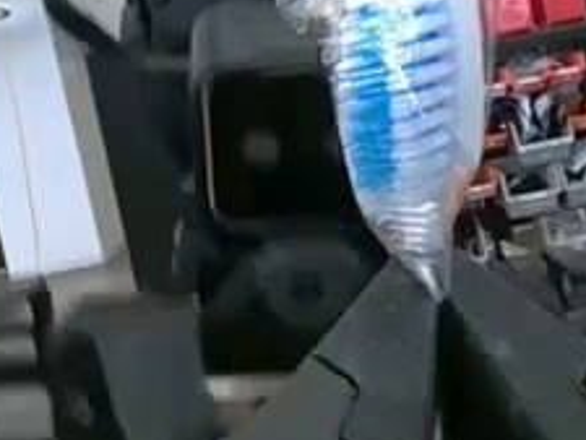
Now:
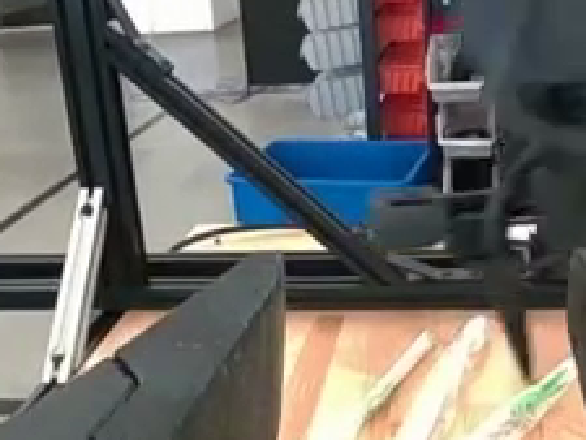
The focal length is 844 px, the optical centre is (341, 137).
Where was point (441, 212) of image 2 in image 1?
moved
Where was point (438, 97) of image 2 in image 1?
hidden
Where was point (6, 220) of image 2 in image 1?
out of view
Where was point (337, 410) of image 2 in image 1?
out of view
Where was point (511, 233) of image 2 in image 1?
out of view
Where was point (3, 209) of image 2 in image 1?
out of view
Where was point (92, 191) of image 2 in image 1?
out of view
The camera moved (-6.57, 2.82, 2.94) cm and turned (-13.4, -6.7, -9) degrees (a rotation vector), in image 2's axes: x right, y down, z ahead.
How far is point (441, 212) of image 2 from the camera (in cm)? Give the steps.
Match in image 1: it moved, so can't triangulate
Estimated depth: about 38.8 cm
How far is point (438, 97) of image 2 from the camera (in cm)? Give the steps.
Match in image 1: hidden, so can't triangulate
Estimated depth: about 225.2 cm
